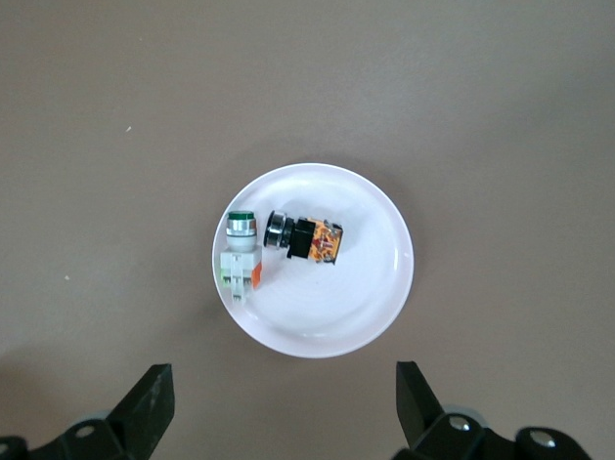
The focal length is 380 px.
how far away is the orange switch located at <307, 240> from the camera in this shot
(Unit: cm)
33.2 centimetres
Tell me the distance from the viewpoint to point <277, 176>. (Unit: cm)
34.2 centimetres
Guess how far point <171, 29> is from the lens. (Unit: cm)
33.5 centimetres
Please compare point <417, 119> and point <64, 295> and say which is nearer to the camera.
point <417, 119>
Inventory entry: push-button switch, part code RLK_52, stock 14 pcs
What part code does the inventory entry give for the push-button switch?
RLK_52
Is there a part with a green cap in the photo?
Yes, there is.
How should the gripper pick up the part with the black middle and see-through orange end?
Grip it gently across its black middle section so the see-through end isn't squeezed.
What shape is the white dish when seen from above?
It is round.
